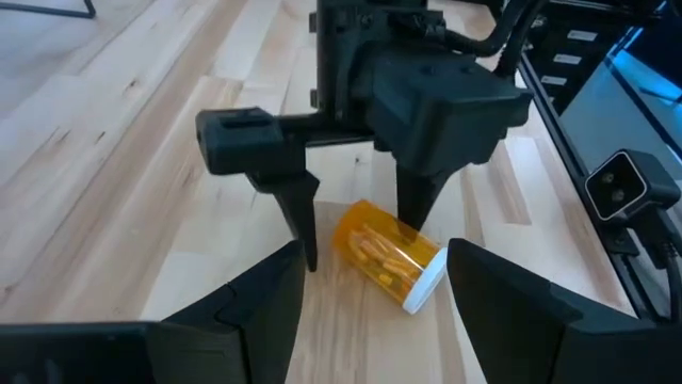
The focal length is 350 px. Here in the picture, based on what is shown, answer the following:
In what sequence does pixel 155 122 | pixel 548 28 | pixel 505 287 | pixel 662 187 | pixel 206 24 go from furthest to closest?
pixel 548 28, pixel 206 24, pixel 155 122, pixel 662 187, pixel 505 287

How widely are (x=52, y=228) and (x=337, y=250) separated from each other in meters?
0.19

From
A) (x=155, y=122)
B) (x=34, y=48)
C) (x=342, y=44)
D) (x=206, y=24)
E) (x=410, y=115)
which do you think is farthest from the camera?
(x=206, y=24)

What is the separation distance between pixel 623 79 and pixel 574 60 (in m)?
2.23

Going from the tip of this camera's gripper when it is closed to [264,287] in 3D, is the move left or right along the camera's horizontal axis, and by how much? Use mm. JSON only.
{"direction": "left", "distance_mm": 27}

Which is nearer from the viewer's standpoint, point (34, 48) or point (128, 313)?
point (128, 313)

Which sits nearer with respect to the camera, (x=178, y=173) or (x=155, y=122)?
(x=178, y=173)

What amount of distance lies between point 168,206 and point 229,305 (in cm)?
21.5

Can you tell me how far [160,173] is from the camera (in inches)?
10.57

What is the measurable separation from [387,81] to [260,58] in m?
0.29

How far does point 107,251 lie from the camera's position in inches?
8.79

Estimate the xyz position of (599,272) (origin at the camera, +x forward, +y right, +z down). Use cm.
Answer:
(25.6, 19.1, 5.8)

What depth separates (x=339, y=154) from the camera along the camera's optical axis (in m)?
0.30

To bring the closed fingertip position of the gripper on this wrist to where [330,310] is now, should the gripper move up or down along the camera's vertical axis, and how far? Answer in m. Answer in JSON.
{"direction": "down", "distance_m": 0.053}

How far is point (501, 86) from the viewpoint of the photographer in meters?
0.14

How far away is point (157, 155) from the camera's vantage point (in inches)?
11.02

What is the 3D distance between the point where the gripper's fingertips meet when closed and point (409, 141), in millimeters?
50

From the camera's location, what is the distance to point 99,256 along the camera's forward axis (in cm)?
22.1

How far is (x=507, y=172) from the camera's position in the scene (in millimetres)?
313

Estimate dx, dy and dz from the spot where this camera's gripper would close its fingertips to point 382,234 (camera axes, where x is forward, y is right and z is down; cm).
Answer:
(11.4, 1.4, 0.6)

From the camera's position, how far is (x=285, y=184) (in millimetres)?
168

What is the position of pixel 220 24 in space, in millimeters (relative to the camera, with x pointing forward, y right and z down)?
(426, -155, -213)

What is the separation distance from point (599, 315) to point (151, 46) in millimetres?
450

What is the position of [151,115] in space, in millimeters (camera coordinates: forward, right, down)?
(308, -173, -72)

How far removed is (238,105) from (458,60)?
0.766 feet

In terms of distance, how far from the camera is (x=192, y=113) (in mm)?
317
